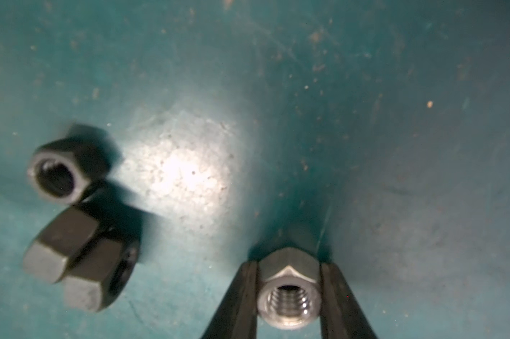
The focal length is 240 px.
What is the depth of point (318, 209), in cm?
8.7
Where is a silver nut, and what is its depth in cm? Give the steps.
Location: (95, 281)
Edge pixels: (82, 256), (121, 290)
Size in pixels = √((121 − 82)² + (290 − 256)²) = 52 px
Actual size ≈ 1.7 cm
Distance from the camera = focal length × actual size / size in pixels = 240 × 1.7 / 52 = 7.8 cm
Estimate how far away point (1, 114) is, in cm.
8.1
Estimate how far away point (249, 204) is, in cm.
8.8
